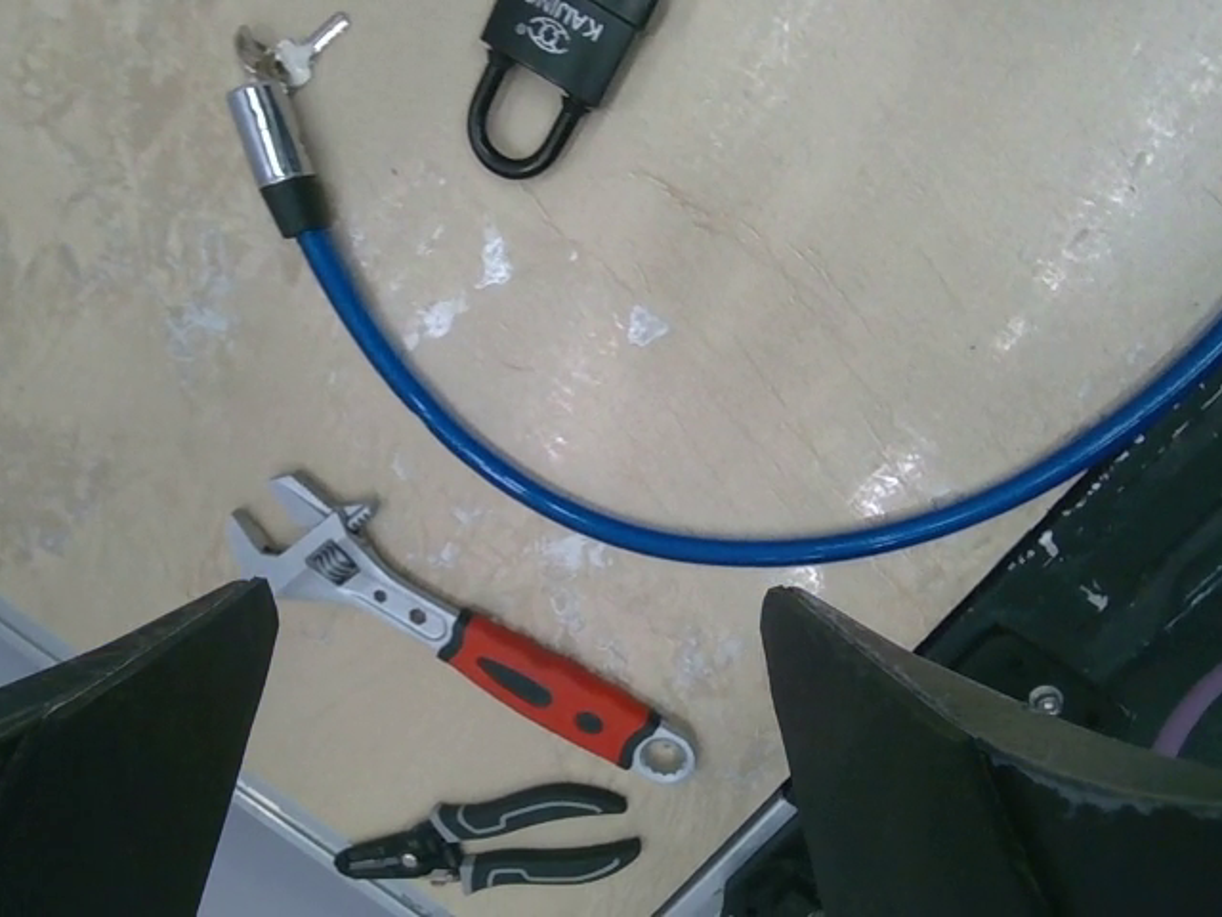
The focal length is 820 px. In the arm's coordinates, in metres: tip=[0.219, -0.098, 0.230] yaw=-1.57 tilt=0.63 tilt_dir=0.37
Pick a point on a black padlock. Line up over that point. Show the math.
Black padlock: at (560, 48)
Going straight down, the gripper lands at: (661, 394)
Offset right in the image ≈ -0.039 m
Offset up in the image ≈ 0.132 m
Image right, in the arm's axes = (cos(yaw), sin(yaw)) = (cos(-1.57), sin(-1.57)) = (0.001, -1.000)
Image up, in the arm's axes = (-sin(yaw), cos(yaw)) = (1.000, 0.001)
Move = offset right · image right + offset up · image up = -0.039 · (0.001, -1.000) + 0.132 · (1.000, 0.001) = (0.132, 0.039) m
New position = tip + move = (0.219, -0.098) + (0.132, 0.039) = (0.351, -0.059) m
Distance to move = √(0.132² + 0.039²) = 0.138 m
Lined up before the move (within 0.02 m)? 0.138 ≥ 0.02, so no
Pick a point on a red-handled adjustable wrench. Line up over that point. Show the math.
Red-handled adjustable wrench: at (329, 568)
Going straight down, the gripper lands at: (661, 394)
Offset right in the image ≈ -0.155 m
Offset up in the image ≈ -0.091 m
Image right, in the arm's axes = (cos(yaw), sin(yaw)) = (cos(-1.57), sin(-1.57)) = (0.001, -1.000)
Image up, in the arm's axes = (-sin(yaw), cos(yaw)) = (1.000, 0.001)
Move = offset right · image right + offset up · image up = -0.155 · (0.001, -1.000) + (-0.091) · (1.000, 0.001) = (-0.091, 0.155) m
New position = tip + move = (0.219, -0.098) + (-0.091, 0.155) = (0.128, 0.057) m
Distance to move = √((-0.091)² + 0.155²) = 0.180 m
Lined up before the move (within 0.02 m)? 0.180 ≥ 0.02, so no
